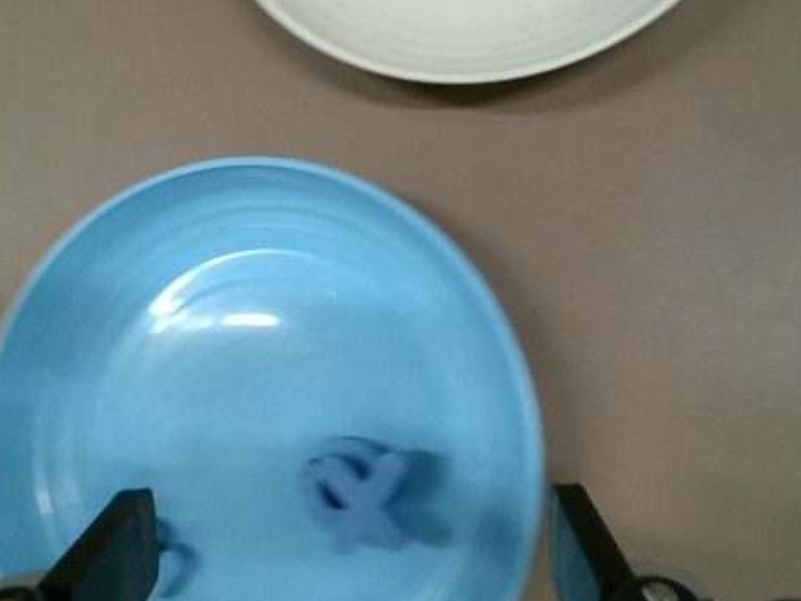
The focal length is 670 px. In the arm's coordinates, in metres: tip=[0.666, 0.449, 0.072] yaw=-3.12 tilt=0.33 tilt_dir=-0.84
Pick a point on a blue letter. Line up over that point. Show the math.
Blue letter: pixel (359, 498)
Where the gripper would land: (403, 455)
Offset right in the picture ~ -0.015 m
Offset up in the picture ~ -0.014 m
Picture right, in the arm's axes = (cos(yaw), sin(yaw)) = (cos(-3.12), sin(-3.12)) = (-1.000, -0.022)
Picture up, in the arm's axes = (-sin(yaw), cos(yaw)) = (0.022, -1.000)
Move = offset right * picture right + offset up * picture up = -0.015 * (-1.000, -0.022) + (-0.014) * (0.022, -1.000) = (0.015, 0.014) m
Target = tip + move = (0.666, 0.449) + (0.015, 0.014) = (0.681, 0.463) m
Distance to move = sqrt(0.015**2 + 0.014**2) = 0.021 m
Already lined up (within 0.02 m)? 0.021 >= 0.02, so no
